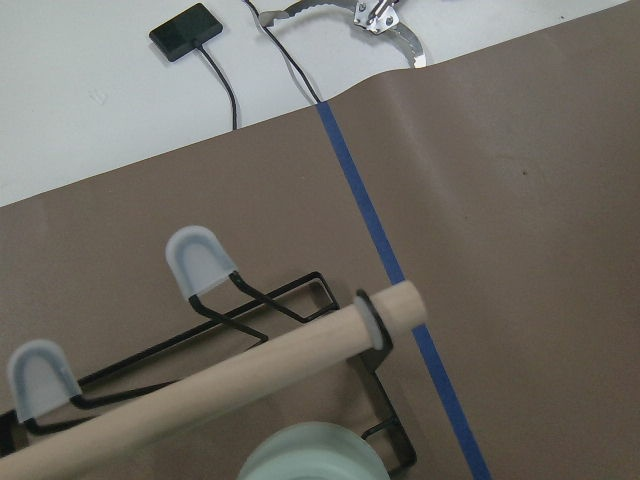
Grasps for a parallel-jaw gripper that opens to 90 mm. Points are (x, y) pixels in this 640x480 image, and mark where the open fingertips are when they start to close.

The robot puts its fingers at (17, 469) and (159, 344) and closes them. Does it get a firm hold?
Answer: Yes

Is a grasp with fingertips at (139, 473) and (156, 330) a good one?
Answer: No

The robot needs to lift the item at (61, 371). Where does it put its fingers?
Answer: [[63, 466], [93, 326]]

